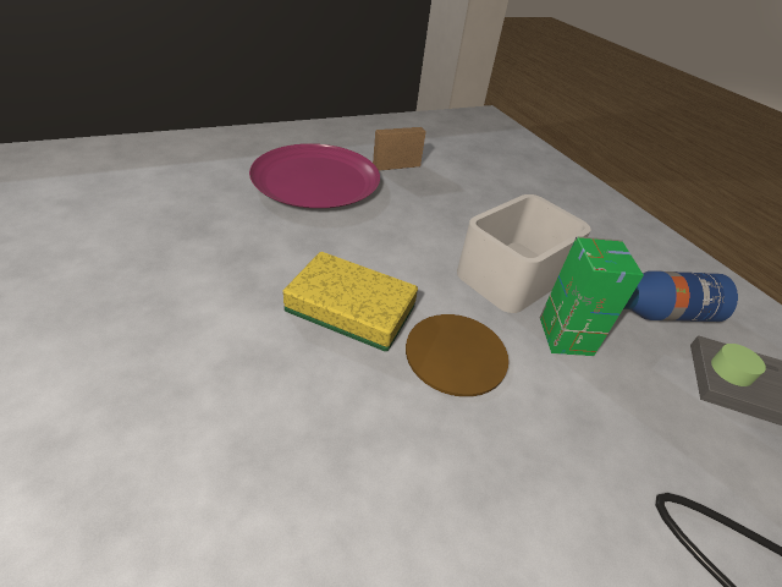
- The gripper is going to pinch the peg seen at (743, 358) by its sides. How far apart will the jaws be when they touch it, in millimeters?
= 35
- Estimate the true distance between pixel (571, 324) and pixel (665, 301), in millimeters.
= 117
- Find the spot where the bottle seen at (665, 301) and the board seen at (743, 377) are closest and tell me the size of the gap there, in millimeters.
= 20
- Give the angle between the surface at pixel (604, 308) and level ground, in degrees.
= 90
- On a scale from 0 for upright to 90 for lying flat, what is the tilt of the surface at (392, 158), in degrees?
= 0
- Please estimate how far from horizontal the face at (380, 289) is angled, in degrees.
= 0
